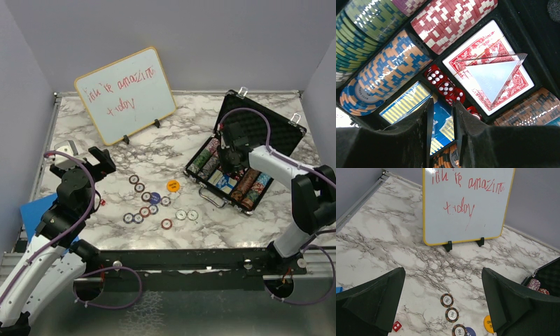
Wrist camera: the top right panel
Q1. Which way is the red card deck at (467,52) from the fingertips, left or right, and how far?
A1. right 2.5 cm

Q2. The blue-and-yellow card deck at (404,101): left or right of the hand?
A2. left

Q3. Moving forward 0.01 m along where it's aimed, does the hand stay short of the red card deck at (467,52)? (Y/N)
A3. Y

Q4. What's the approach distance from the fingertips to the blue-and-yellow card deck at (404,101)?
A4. 0.6 cm

